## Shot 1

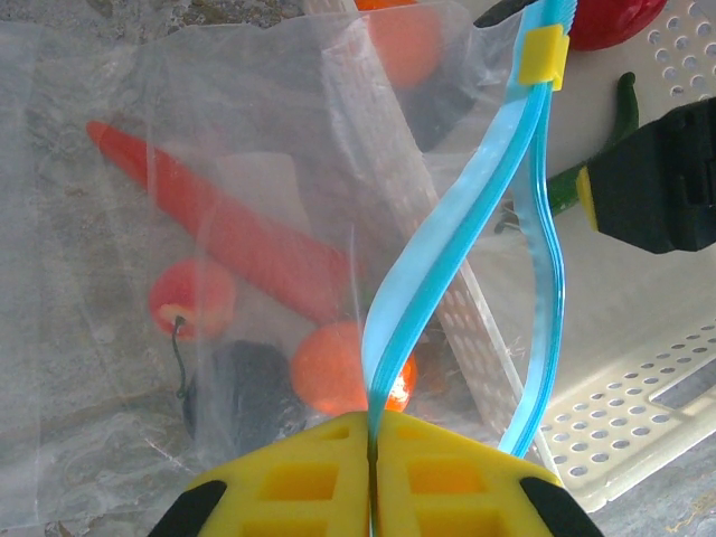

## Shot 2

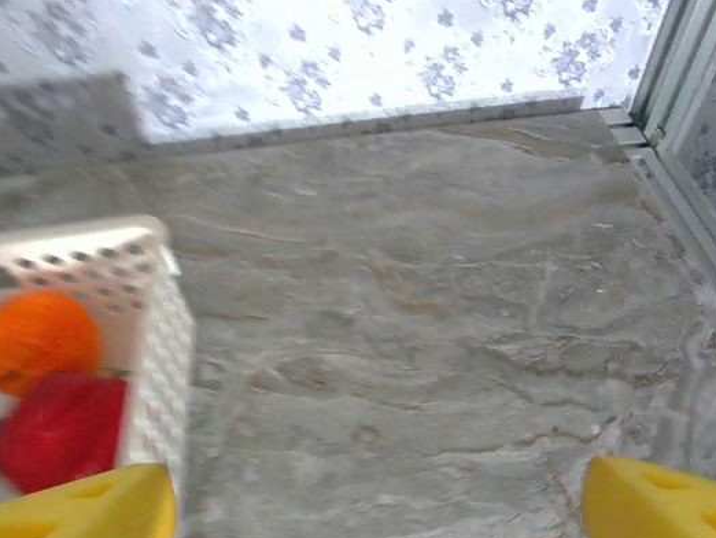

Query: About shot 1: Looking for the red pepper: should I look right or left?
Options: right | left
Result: right
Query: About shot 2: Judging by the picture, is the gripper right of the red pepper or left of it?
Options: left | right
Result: right
